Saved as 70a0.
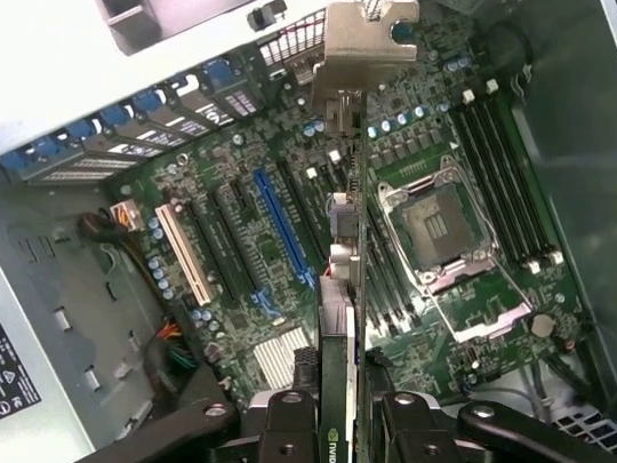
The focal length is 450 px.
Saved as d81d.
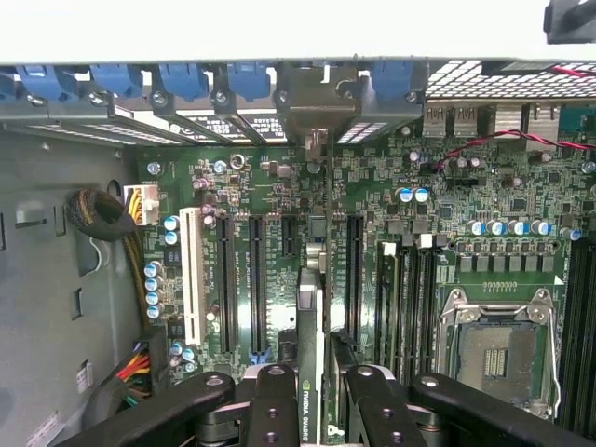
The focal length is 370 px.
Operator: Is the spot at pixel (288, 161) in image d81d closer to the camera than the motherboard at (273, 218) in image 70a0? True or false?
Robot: true
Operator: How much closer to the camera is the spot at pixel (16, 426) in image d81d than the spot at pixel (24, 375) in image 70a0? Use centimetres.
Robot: 9.1
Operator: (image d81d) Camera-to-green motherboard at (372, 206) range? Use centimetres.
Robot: 23.1
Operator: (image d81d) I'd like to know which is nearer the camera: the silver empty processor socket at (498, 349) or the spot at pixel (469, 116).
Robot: spot at pixel (469, 116)
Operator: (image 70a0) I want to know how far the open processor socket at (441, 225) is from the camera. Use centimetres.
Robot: 36.8
